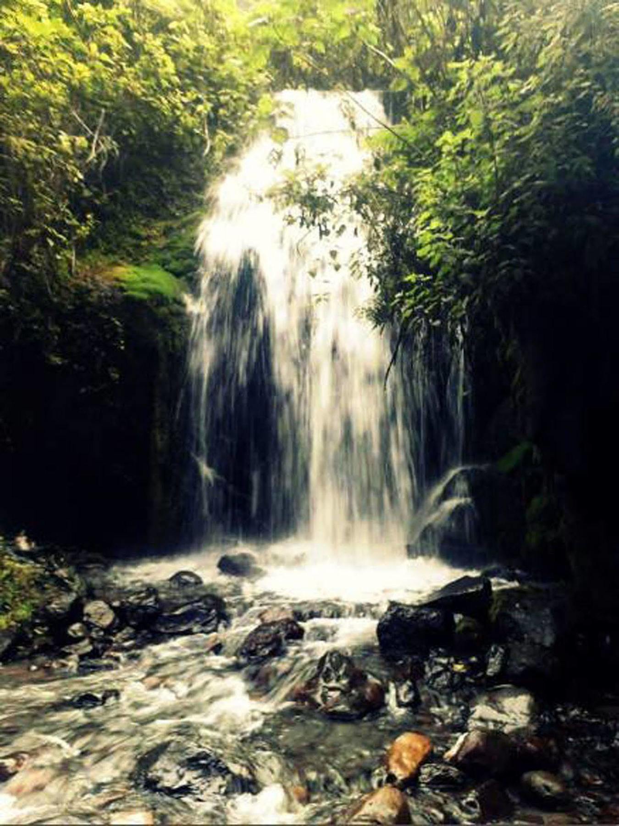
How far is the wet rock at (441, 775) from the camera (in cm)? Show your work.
Edges: (417, 779), (465, 779)
True size: about 36.1 cm
Size in pixels = 465 - 417 = 48 px
Focal length: about 570 px
Distance from the camera = focal length * true size / size in pixels = 570 * 36.1 / 48 = 428.7 cm
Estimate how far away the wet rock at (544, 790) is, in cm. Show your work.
Edges: (521, 788), (567, 788)
True size: about 32.6 cm
Size in pixels = 567 - 521 = 46 px
Distance from the camera = focal length * true size / size in pixels = 570 * 32.6 / 46 = 404.0 cm
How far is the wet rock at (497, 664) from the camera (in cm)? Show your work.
Edges: (498, 644), (494, 679)
True size: about 36.2 cm
Size in pixels = sqrt((498 - 494)^2 + (679 - 644)^2) = 35 px
Distance from the camera = focal length * true size / size in pixels = 570 * 36.2 / 35 = 589.5 cm
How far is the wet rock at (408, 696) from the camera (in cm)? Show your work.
Edges: (408, 679), (408, 709)
True size: about 29.1 cm
Size in pixels = 709 - 679 = 30 px
Distance from the camera = focal length * true size / size in pixels = 570 * 29.1 / 30 = 552.9 cm
